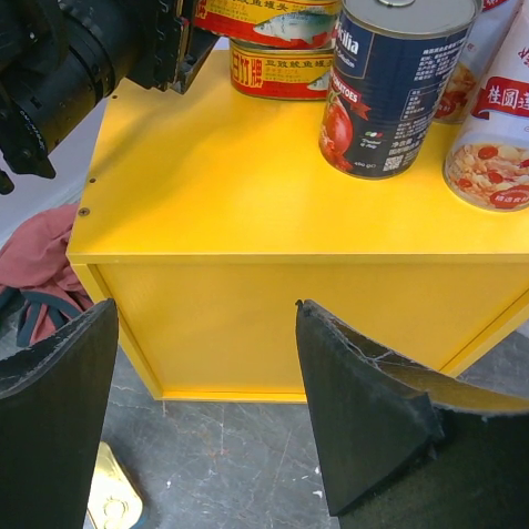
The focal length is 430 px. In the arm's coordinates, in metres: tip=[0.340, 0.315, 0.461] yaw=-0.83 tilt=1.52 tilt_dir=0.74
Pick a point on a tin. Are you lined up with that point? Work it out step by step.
Tin: pixel (266, 73)
Spot straight below the gripper: (231, 500)
Offset right in the image ~ 0.044 m
Offset up in the image ~ 0.254 m
Image right, in the arm's axes = (cos(yaw), sin(yaw)) = (cos(-0.83), sin(-0.83)) = (0.675, -0.738)
Image up, in the arm's axes = (-sin(yaw), cos(yaw)) = (0.738, 0.675)
Move = offset right * image right + offset up * image up = 0.044 * (0.675, -0.738) + 0.254 * (0.738, 0.675) = (0.217, 0.139) m
Target = tip + move = (0.340, 0.315) + (0.217, 0.139) = (0.557, 0.454) m
Length of the move = sqrt(0.217**2 + 0.139**2) = 0.258 m
Lined up (within 0.02 m)? 0.258 >= 0.02, so no
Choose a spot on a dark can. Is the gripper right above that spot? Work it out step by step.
Dark can: pixel (399, 43)
Spot straight below the gripper: (231, 500)
Offset right in the image ~ 0.103 m
Offset up in the image ~ 0.154 m
Image right, in the arm's axes = (cos(yaw), sin(yaw)) = (cos(-0.83), sin(-0.83)) = (0.675, -0.738)
Image up, in the arm's axes = (-sin(yaw), cos(yaw)) = (0.738, 0.675)
Move = offset right * image right + offset up * image up = 0.103 * (0.675, -0.738) + 0.154 * (0.738, 0.675) = (0.183, 0.028) m
Target = tip + move = (0.340, 0.315) + (0.183, 0.028) = (0.523, 0.343) m
Length of the move = sqrt(0.183**2 + 0.028**2) = 0.185 m
Lined up (within 0.02 m)? 0.185 >= 0.02, so no
